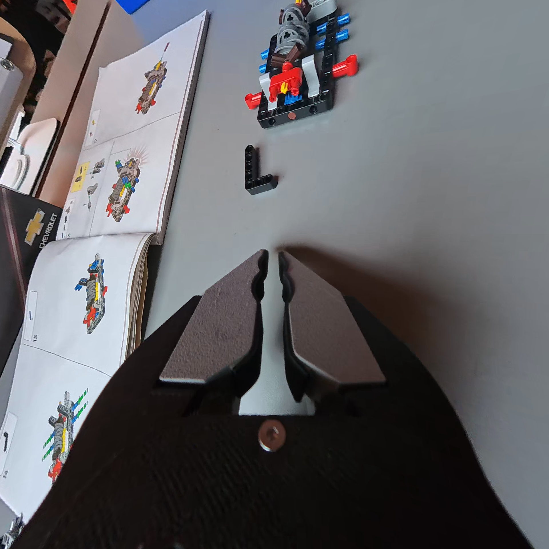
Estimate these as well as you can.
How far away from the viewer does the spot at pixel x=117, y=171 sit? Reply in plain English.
The z-distance from the camera to the spot at pixel x=117, y=171 is 10.2 inches.
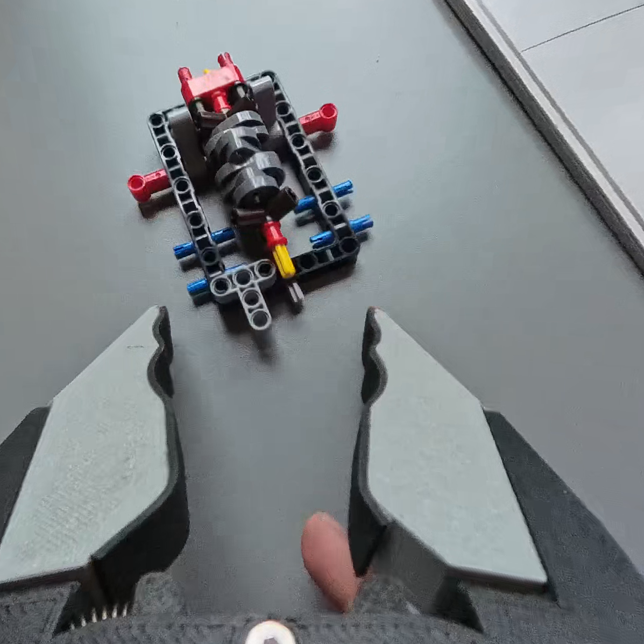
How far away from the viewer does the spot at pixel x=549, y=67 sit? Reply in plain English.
The z-distance from the camera to the spot at pixel x=549, y=67 is 7.8 inches.
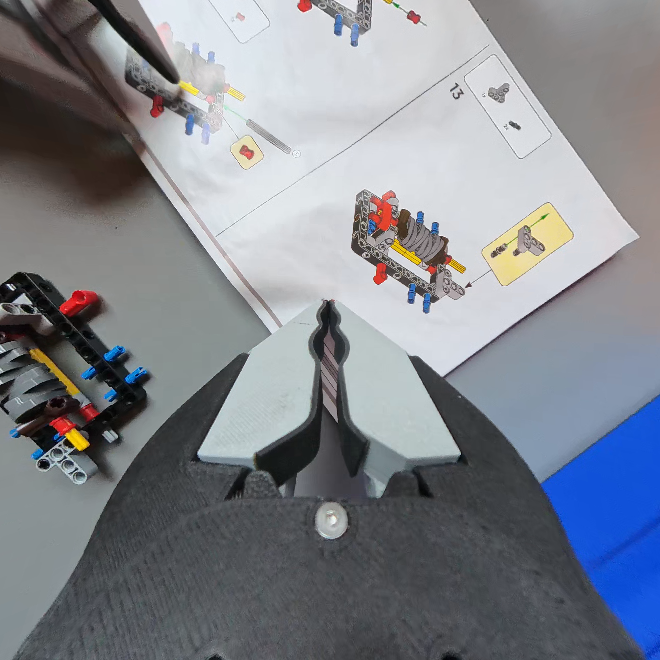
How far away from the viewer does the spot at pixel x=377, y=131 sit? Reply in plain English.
The z-distance from the camera to the spot at pixel x=377, y=131 is 6.0 inches.
